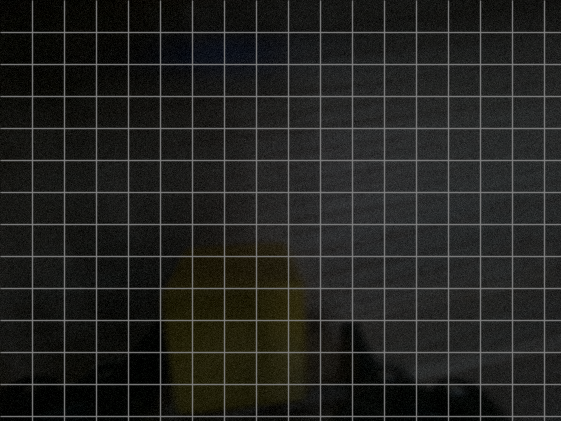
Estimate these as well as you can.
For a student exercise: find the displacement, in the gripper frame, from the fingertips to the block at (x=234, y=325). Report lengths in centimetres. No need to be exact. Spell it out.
one centimetre to the left, three centimetres up, four centimetres back
